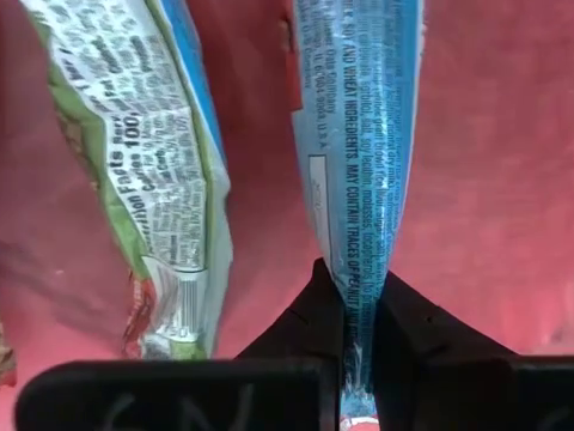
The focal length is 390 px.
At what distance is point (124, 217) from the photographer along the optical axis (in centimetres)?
9.7

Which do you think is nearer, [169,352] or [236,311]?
[169,352]

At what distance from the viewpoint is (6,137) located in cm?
10.7

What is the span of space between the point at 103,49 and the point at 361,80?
4.7 centimetres

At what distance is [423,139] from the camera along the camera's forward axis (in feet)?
0.391

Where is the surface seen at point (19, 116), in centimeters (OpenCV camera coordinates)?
(-6.8, -2.5, 10.5)

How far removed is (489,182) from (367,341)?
0.079m

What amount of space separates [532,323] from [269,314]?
0.378ft

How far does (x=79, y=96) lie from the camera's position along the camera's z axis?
0.080 meters

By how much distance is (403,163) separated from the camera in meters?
0.073

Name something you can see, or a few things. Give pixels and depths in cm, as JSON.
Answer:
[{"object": "pink bin", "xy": [516, 180], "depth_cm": 12.8}, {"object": "blue bar", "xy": [353, 132], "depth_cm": 6.9}, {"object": "green-white bar", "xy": [146, 180], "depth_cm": 9.1}]

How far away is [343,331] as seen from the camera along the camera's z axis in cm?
7.4

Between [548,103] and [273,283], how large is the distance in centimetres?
10.8

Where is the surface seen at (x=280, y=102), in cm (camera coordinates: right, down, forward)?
(-0.2, -3.2, 11.0)

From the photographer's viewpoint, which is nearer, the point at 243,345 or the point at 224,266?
the point at 224,266

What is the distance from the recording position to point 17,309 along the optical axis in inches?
5.07

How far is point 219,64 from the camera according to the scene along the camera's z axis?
10.5cm
